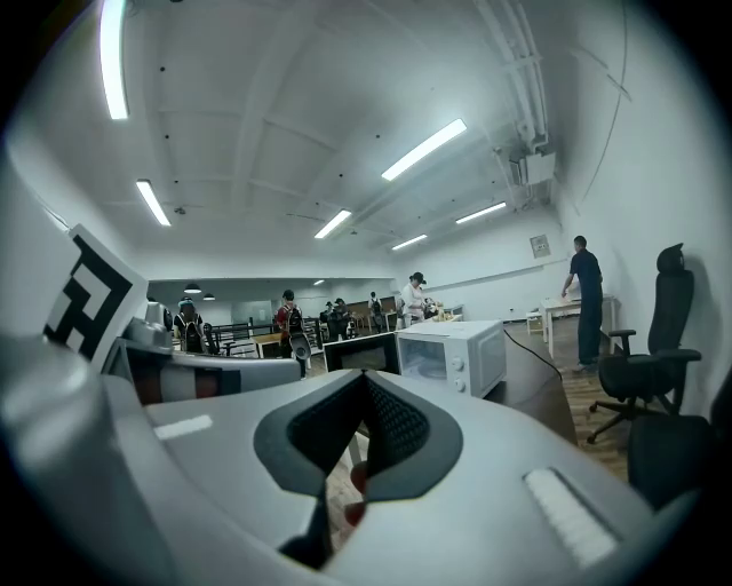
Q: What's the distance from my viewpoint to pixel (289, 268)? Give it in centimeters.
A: Its depth is about 460.6cm.
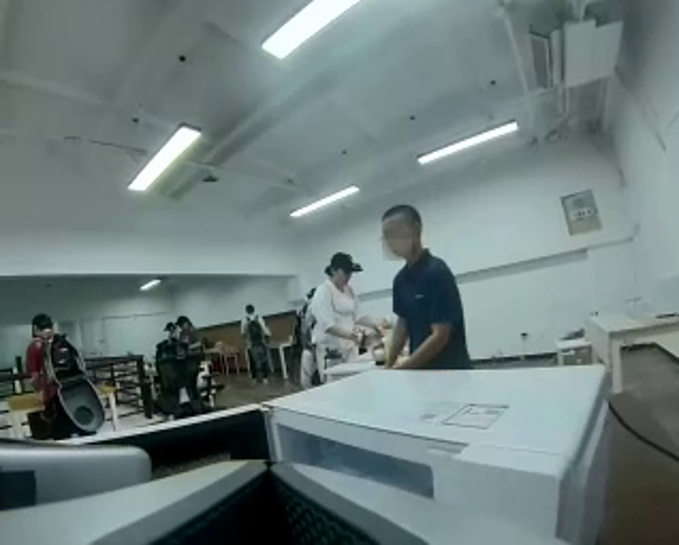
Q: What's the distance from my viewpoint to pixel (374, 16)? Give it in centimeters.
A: Its depth is about 249.6cm.
